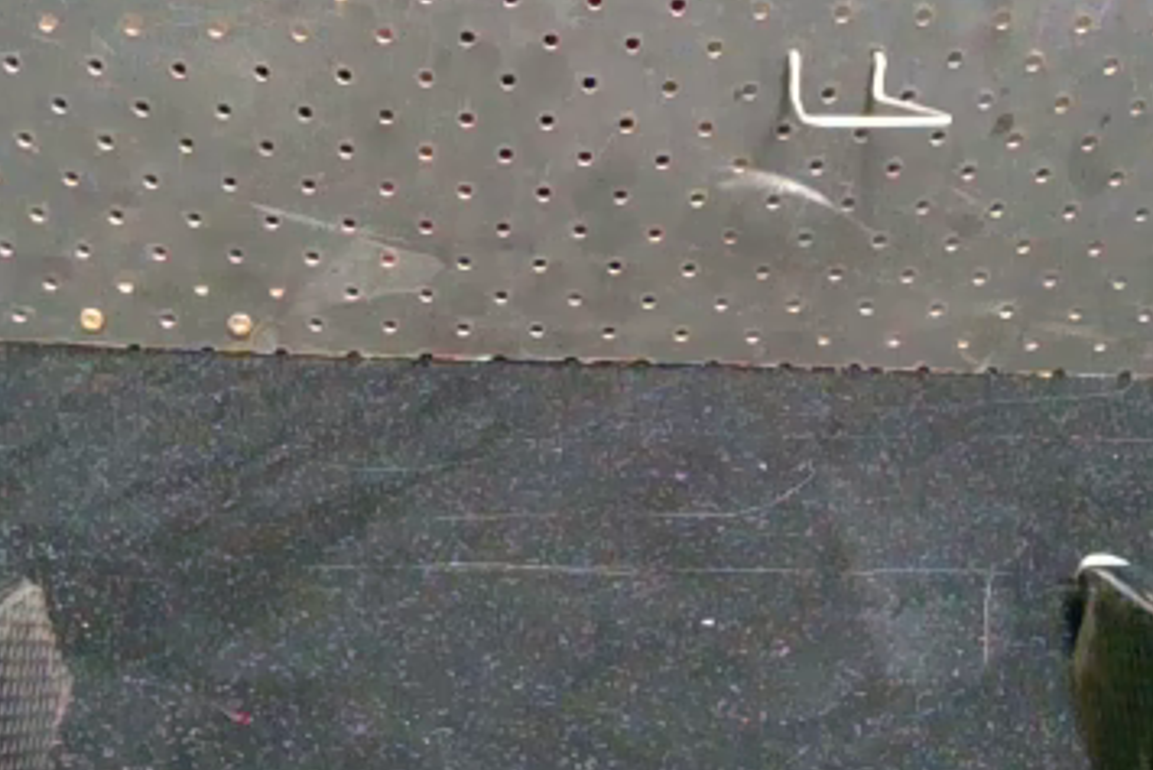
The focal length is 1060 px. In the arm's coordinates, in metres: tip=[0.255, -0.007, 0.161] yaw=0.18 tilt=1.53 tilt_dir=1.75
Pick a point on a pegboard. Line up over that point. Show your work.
Pegboard: pixel (160, 4)
Going straight down, the gripper lands: below the image
Offset right in the image ≈ -0.132 m
Offset up in the image ≈ 0.247 m
Image right, in the arm's axes = (cos(yaw), sin(yaw)) = (cos(0.18), sin(0.18)) = (0.984, 0.179)
Image up, in the arm's axes = (-sin(yaw), cos(yaw)) = (-0.179, 0.984)
Move = offset right × image right + offset up × image up = -0.132 × (0.984, 0.179) + 0.247 × (-0.179, 0.984) = (-0.174, 0.219) m
Target = tip + move = (0.255, -0.007) + (-0.174, 0.219) = (0.081, 0.212) m
Distance to move = √((-0.174)² + 0.219²) = 0.280 m
Lined up already (within 0.02 m)? 0.280 ≥ 0.02, so no
